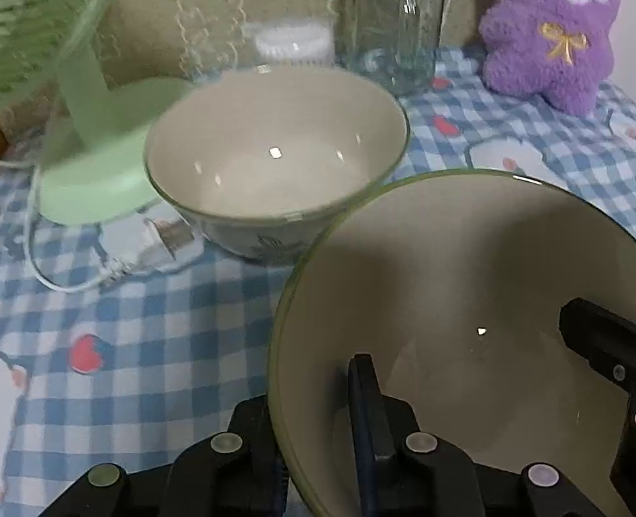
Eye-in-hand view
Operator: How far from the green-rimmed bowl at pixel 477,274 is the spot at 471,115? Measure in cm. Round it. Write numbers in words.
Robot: Twenty-one centimetres.
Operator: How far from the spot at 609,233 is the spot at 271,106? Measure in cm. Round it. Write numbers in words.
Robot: Nineteen centimetres.
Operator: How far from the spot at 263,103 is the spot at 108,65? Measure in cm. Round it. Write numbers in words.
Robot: Twenty-three centimetres.
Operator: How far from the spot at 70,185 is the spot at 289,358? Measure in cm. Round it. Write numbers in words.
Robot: Twenty-four centimetres.
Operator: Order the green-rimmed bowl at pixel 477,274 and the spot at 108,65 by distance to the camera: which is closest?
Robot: The green-rimmed bowl at pixel 477,274.
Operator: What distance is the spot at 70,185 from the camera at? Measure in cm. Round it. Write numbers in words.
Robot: Twenty-five centimetres.
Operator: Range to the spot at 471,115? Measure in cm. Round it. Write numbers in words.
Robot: Thirty centimetres.
